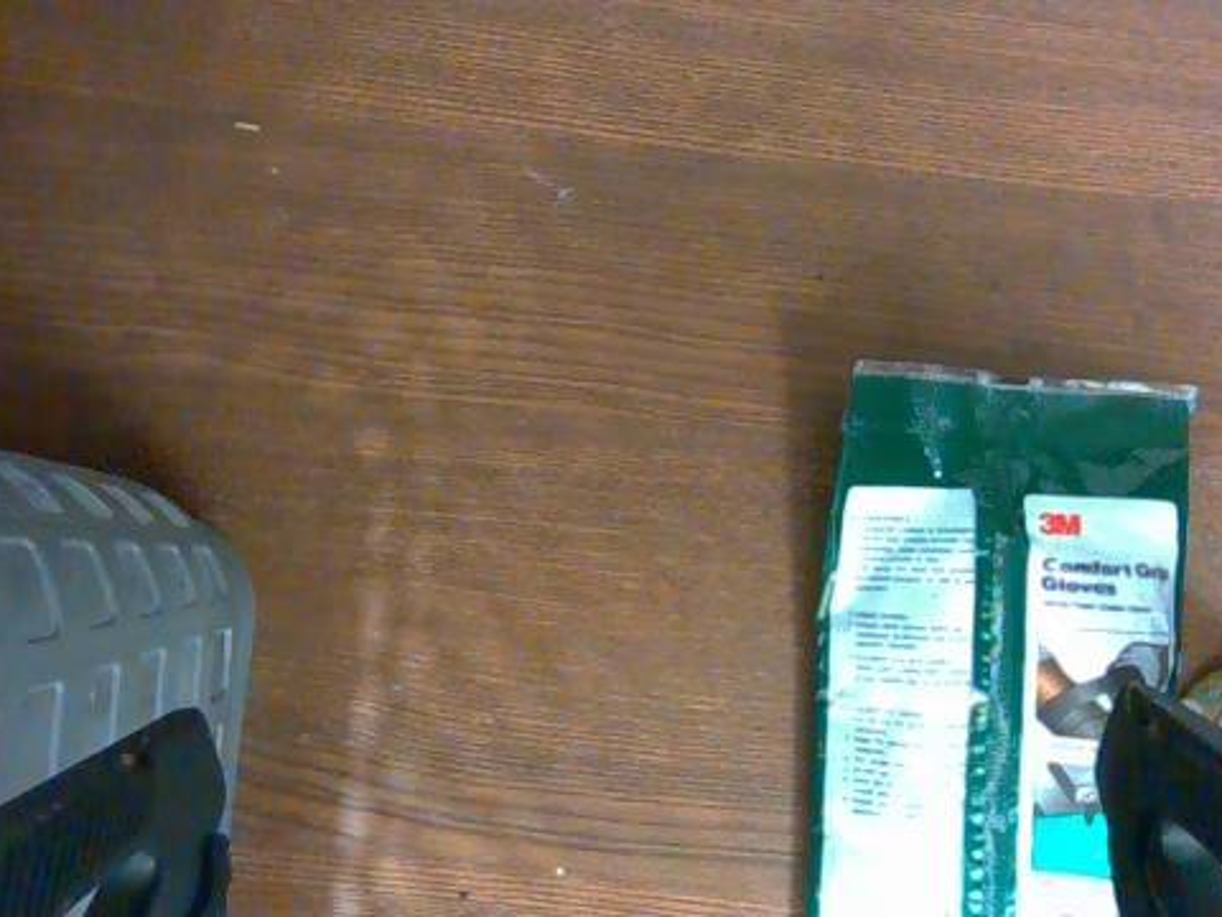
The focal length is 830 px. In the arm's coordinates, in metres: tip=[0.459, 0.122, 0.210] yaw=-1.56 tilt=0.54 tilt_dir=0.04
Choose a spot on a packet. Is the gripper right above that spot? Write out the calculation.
Packet: pixel (1009, 508)
Where the gripper would land: (648, 600)
Gap right in the picture ≈ 0.131 m
Gap up in the picture ≈ 0.035 m
Picture right, in the arm's axes = (cos(yaw), sin(yaw)) = (cos(-1.56), sin(-1.56)) = (0.011, -1.000)
Picture up, in the arm's axes = (-sin(yaw), cos(yaw)) = (1.000, 0.011)
Move = gap right × picture right + gap up × picture up = 0.131 × (0.011, -1.000) + 0.035 × (1.000, 0.011) = (0.036, -0.131) m
Target = tip + move = (0.459, 0.122) + (0.036, -0.131) = (0.495, -0.009) m
Distance to move = √(0.036² + (-0.131)²) = 0.136 m
Lined up (within 0.02 m)? 0.136 ≥ 0.02, so no
